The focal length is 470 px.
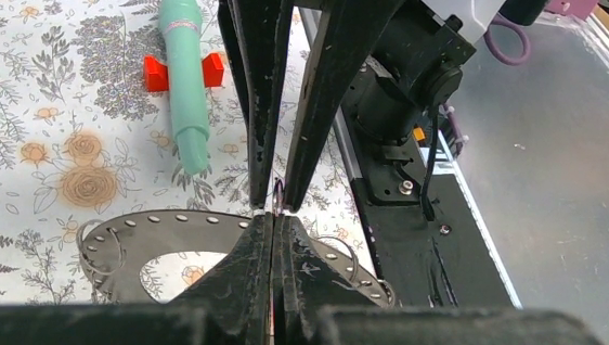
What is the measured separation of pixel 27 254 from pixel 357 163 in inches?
11.74

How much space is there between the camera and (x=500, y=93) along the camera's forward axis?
0.62 meters

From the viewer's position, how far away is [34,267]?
32.2 cm

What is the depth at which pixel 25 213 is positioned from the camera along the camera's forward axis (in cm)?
34.4

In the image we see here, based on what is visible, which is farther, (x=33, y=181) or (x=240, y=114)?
(x=240, y=114)

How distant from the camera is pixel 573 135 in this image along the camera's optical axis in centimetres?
61.4

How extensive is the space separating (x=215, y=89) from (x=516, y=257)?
1.122 ft

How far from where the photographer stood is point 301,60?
1.771 ft

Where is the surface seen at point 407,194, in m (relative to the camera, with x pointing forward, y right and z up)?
(0.456, 0.100, -0.021)

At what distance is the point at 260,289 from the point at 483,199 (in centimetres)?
45.3

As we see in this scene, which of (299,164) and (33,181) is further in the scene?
(33,181)

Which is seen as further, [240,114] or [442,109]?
[442,109]

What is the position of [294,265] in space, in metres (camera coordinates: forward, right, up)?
(0.098, -0.002, -0.019)

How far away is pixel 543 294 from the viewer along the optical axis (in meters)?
0.44

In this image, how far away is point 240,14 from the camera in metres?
0.12

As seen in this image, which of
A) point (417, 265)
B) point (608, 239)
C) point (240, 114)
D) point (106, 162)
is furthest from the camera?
point (608, 239)

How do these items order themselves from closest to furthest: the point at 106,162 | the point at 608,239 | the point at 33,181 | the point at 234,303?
the point at 234,303
the point at 33,181
the point at 106,162
the point at 608,239

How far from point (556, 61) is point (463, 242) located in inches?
17.01

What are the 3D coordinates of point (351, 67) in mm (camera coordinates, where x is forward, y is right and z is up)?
(130, 13, 29)

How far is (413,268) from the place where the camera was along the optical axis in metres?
0.41

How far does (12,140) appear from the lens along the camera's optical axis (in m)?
0.38

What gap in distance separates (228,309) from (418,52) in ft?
1.15

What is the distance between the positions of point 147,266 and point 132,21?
0.970 ft
